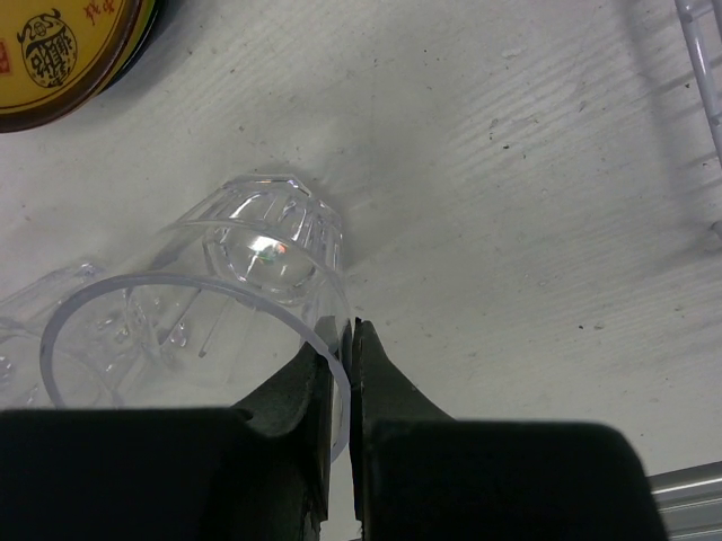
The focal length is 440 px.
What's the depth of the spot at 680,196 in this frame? 16.2 centimetres, roughly.
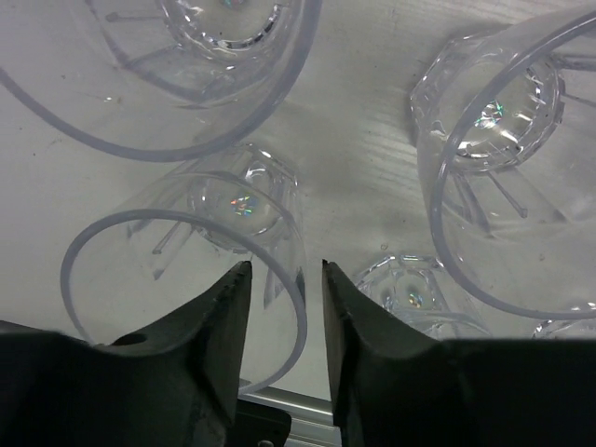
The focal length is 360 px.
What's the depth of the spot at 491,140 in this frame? 16.8 centimetres, roughly.
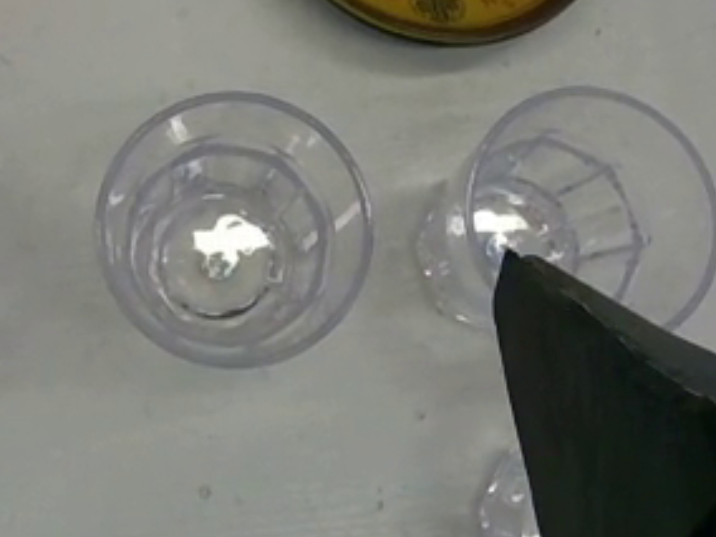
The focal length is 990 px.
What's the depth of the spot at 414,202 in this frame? 39.3 centimetres, roughly.
